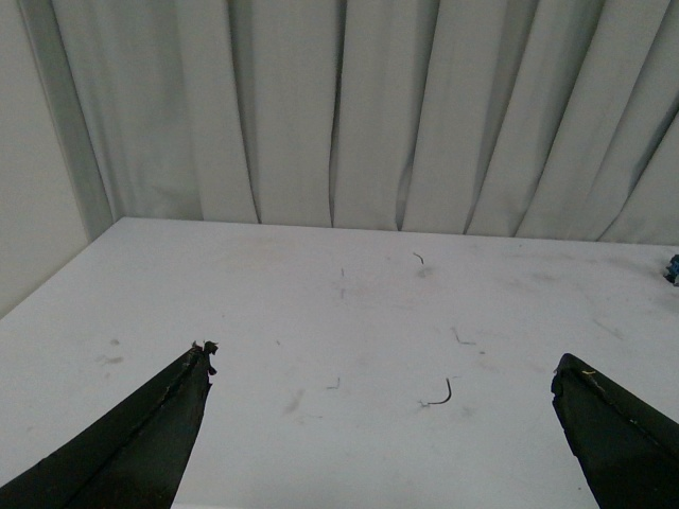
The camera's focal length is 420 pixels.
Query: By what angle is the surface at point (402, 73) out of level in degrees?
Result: 84 degrees
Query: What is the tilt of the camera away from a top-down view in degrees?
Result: 59 degrees
